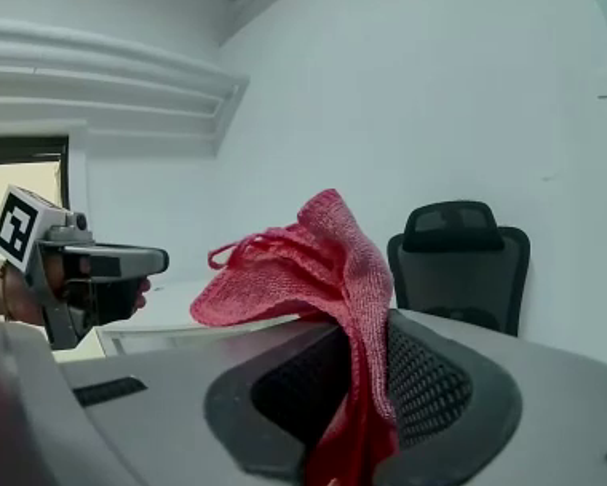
- viewer distance to the red cloth located at 366,323: 4 inches
- viewer distance to the spot at 197,207: 72 inches
- viewer distance to the spot at 337,71: 39 inches
- viewer distance to the spot at 277,31: 48 inches
- viewer distance to the spot at 283,266: 5 inches
